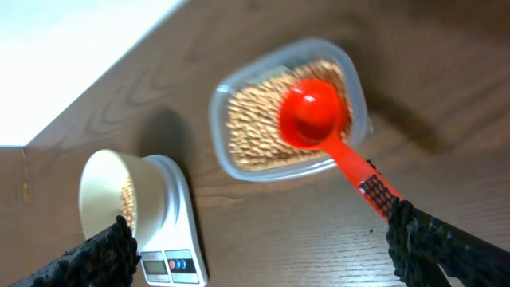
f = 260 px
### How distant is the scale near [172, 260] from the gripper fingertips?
38.5 centimetres

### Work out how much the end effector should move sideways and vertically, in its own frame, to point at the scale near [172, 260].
13.2 centimetres left; 27.9 centimetres down

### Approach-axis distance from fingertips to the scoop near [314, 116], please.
17.3 centimetres

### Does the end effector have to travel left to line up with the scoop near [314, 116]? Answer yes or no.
no

